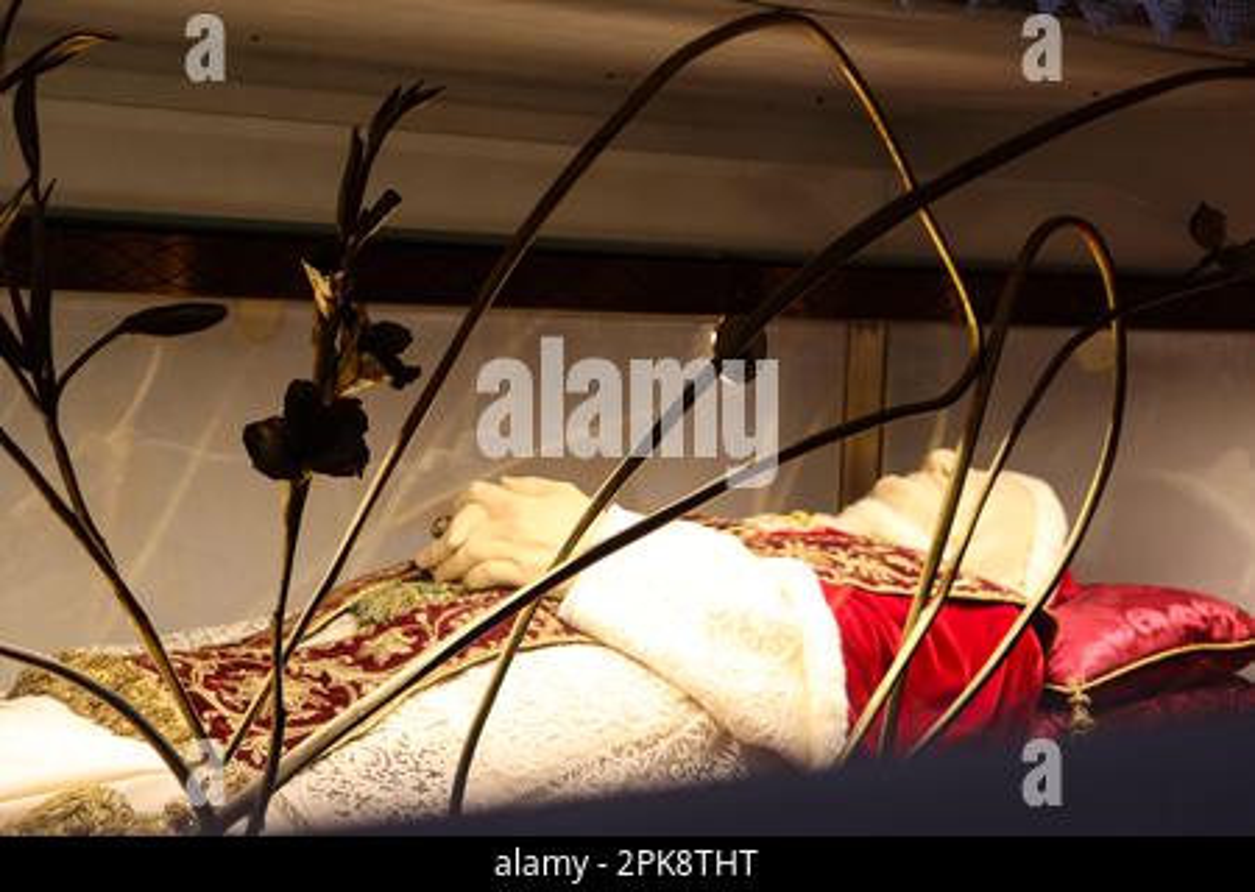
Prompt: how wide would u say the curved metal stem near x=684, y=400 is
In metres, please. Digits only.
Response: 0.38

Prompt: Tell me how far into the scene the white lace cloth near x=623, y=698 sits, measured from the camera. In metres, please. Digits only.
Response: 3.17

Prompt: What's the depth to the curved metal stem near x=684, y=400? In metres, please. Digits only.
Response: 2.25

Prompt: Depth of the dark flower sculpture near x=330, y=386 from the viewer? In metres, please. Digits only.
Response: 2.17

